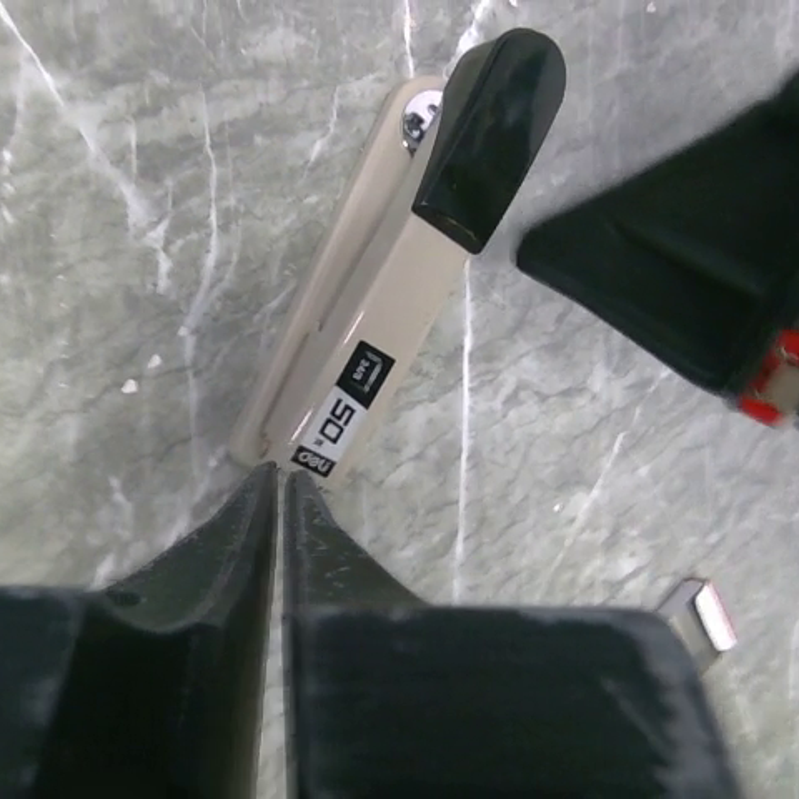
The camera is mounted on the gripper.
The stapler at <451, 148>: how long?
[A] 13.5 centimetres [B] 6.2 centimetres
A
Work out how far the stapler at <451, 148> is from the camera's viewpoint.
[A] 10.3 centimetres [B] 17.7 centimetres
B
